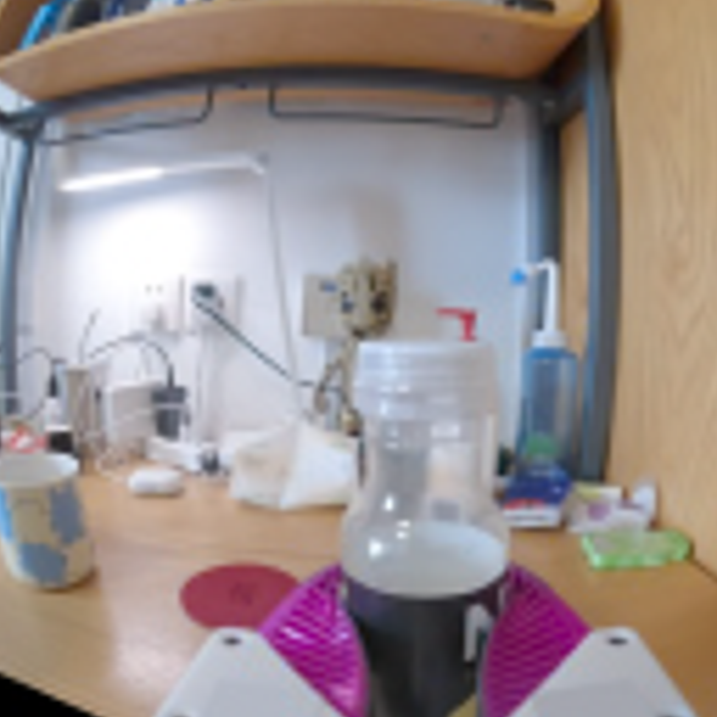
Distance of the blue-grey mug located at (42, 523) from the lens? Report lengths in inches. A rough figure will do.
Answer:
The blue-grey mug located at (42, 523) is at a depth of 11 in.
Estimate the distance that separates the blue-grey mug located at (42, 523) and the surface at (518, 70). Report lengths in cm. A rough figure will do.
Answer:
From the blue-grey mug located at (42, 523) to the surface at (518, 70) it is 69 cm.
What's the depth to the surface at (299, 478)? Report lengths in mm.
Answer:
The estimated depth of the surface at (299, 478) from the camera is 483 mm.
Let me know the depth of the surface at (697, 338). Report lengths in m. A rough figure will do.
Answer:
The camera sees the surface at (697, 338) at a depth of 0.34 m.
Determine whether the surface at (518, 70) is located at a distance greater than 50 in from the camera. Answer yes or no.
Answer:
no
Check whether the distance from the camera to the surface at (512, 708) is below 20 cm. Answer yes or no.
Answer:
yes
